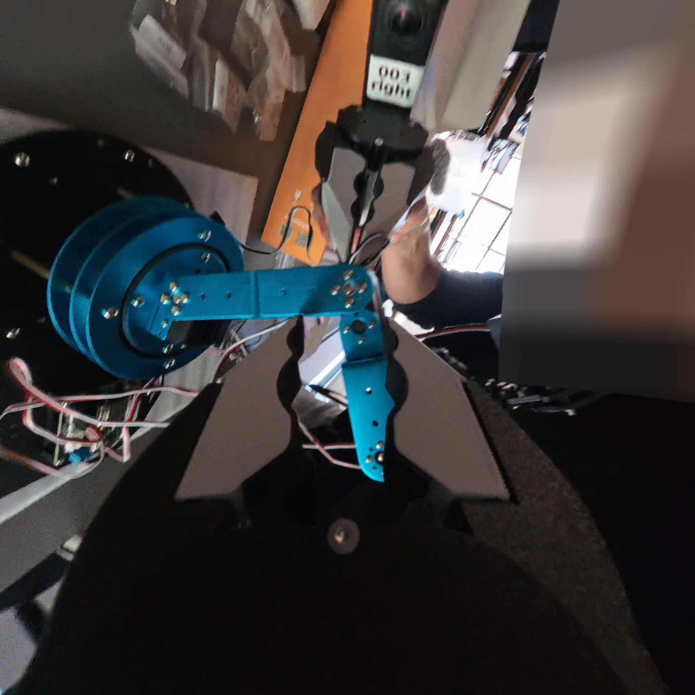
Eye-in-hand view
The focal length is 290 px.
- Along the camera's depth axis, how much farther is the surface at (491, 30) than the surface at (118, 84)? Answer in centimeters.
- approximately 33.8 cm
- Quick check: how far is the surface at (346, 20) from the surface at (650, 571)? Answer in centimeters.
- approximately 50.3 cm
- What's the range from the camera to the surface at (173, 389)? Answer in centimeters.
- approximately 20.6 cm
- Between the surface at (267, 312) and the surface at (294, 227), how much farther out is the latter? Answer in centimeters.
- approximately 20.0 cm
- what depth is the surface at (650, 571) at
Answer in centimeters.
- approximately 16.1 cm
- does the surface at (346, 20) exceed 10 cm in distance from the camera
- yes
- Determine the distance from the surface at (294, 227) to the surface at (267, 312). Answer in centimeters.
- approximately 23.8 cm
